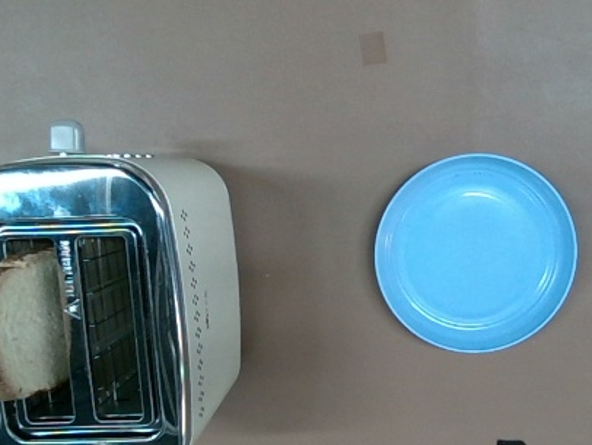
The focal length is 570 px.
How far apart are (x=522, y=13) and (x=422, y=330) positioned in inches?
12.88

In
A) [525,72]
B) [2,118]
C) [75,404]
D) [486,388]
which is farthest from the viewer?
[2,118]

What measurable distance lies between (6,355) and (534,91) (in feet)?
1.637

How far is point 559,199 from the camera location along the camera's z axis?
519mm

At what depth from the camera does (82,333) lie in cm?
43.0

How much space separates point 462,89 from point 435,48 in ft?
0.158

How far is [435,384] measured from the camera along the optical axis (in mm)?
582

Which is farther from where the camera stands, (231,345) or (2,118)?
(2,118)

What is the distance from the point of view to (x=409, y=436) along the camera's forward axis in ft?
1.944

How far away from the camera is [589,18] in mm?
521

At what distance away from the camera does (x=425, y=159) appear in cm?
55.8

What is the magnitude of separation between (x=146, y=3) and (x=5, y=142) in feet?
0.666

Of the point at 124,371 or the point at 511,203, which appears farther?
the point at 511,203

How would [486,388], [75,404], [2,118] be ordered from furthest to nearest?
[2,118] > [486,388] > [75,404]

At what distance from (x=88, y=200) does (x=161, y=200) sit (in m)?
0.049

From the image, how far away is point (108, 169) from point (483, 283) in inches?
14.29

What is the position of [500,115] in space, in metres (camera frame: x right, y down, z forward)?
(0.203, -0.106, 0.543)

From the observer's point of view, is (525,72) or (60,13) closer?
(525,72)

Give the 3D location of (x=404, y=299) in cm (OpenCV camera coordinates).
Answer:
(11.0, 7.8, 56.2)

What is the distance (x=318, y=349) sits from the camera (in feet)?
1.953

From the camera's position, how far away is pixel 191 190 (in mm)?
476

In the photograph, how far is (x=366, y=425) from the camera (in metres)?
0.598

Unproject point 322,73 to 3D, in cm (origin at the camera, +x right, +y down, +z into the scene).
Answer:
(2.8, -14.7, 56.3)
